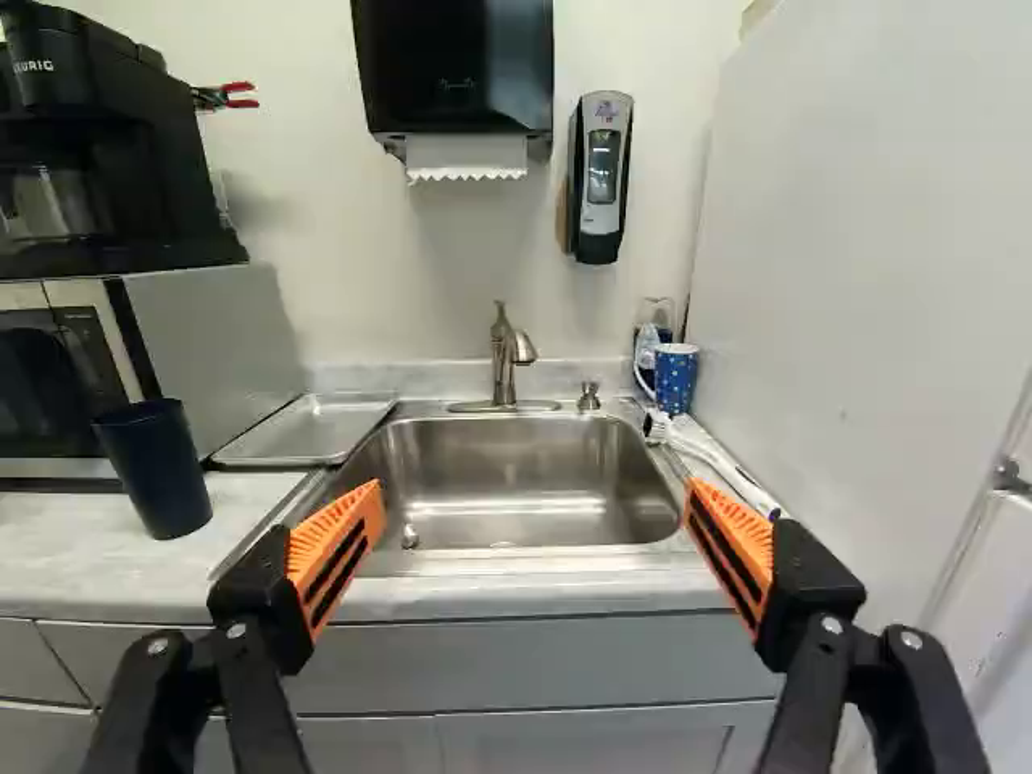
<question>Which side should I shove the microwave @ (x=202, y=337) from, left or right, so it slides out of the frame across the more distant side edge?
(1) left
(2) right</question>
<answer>(1) left</answer>
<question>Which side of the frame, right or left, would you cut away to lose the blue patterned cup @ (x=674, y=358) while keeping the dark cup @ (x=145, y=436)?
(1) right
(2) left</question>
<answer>(1) right</answer>
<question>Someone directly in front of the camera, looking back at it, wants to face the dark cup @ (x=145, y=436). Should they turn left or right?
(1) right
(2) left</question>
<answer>(1) right</answer>
